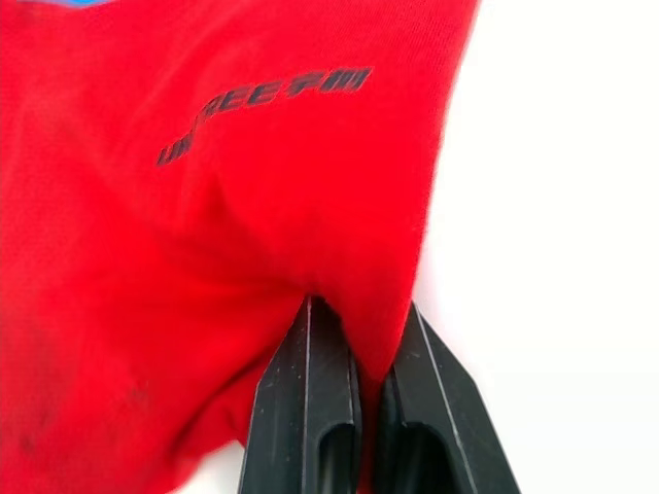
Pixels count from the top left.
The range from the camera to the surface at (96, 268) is 117 millimeters.
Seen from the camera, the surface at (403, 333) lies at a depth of 65 millimeters.
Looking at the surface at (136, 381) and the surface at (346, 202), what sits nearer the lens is the surface at (346, 202).
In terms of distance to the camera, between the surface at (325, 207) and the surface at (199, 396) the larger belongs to the surface at (199, 396).
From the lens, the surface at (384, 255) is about 64 millimeters away.
